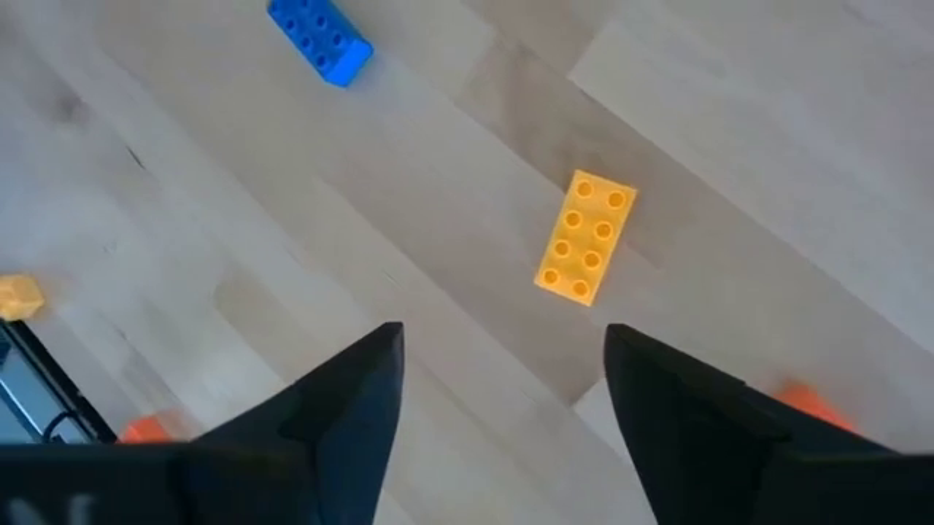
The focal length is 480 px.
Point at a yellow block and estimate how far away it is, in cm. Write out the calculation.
Position in the image: (584, 238)
Endpoints: (562, 297), (606, 180)
Apparent size = √((606 - 562)² + (297 - 180)²) = 125 px
Physical size ≈ 6.5 cm
Distance = focal length · physical size / apparent size = 480 · 6.5 / 125 = 25.0 cm
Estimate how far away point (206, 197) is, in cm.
36.0
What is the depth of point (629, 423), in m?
0.093
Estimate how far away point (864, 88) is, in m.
0.214
